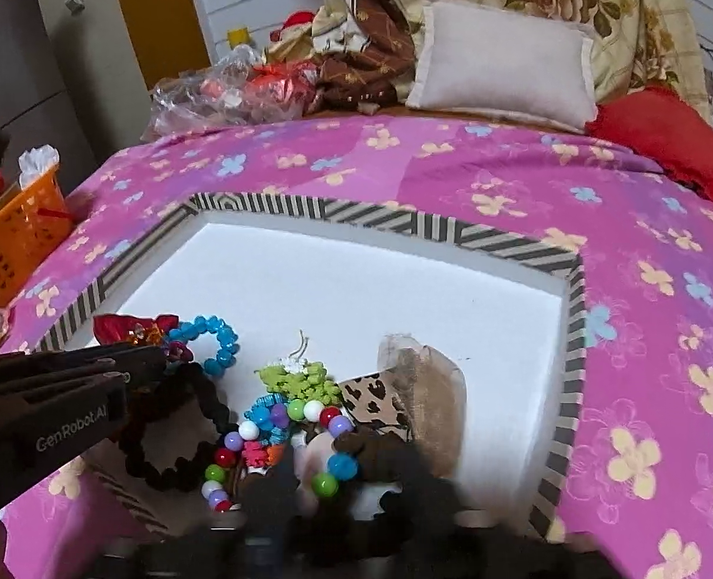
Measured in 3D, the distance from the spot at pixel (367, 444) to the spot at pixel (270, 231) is 221 millimetres.
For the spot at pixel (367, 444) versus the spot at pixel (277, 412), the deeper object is the spot at pixel (277, 412).
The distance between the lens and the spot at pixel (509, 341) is 190 millimetres.
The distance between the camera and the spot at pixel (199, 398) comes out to 167 millimetres.
